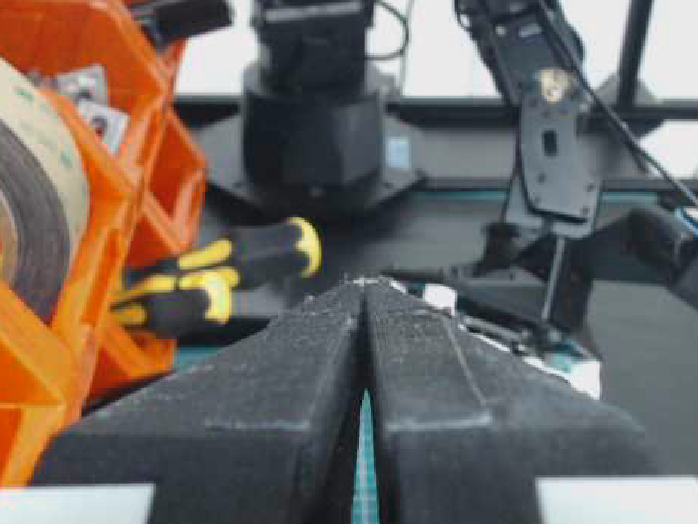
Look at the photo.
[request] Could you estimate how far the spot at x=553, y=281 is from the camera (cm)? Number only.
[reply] 54.9
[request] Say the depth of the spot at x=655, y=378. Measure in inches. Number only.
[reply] 24.7
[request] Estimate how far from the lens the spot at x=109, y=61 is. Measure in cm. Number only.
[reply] 52.0
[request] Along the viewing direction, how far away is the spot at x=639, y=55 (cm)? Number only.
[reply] 93.9
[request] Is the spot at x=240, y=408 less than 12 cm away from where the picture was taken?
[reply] yep
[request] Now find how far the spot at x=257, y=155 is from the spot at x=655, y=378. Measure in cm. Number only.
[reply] 35.1
